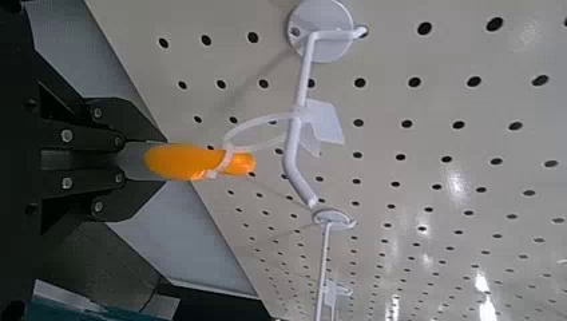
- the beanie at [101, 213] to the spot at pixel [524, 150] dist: can't see any beanie
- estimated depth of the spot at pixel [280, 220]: 29 cm
